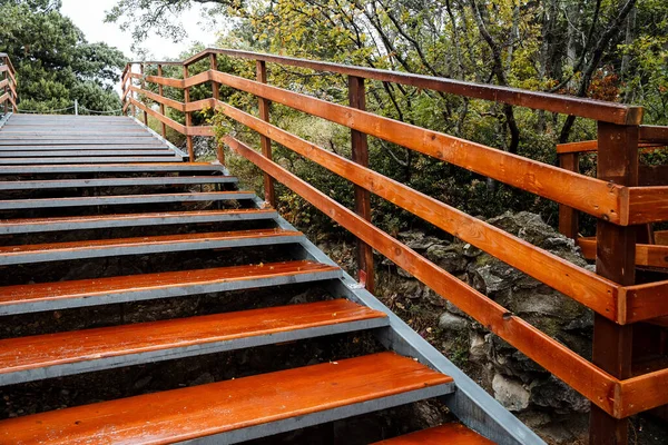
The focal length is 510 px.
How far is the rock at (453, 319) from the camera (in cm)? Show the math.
Edges: (439, 316), (468, 326)
Physical size ≈ 21.5 cm
Apparent size = sqrt((468 - 439)^2 + (326 - 316)^2) = 31 px
Depth = focal length * physical size / apparent size = 510 * 21.5 / 31 = 353.7 cm
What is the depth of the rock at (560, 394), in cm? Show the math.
Edges: (532, 386), (590, 405)
Physical size ≈ 33.9 cm
Apparent size = sqrt((590 - 532)^2 + (405 - 386)^2) = 61 px
Depth = focal length * physical size / apparent size = 510 * 33.9 / 61 = 283.4 cm
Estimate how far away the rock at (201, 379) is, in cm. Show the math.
Edges: (191, 381), (214, 377)
Physical size ≈ 12.0 cm
Apparent size = sqrt((214 - 191)^2 + (381 - 377)^2) = 23 px
Depth = focal length * physical size / apparent size = 510 * 12.0 / 23 = 266.1 cm
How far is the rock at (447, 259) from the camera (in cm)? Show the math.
Edges: (428, 246), (465, 269)
Physical size ≈ 31.9 cm
Apparent size = sqrt((465 - 428)^2 + (269 - 246)^2) = 44 px
Depth = focal length * physical size / apparent size = 510 * 31.9 / 44 = 369.8 cm
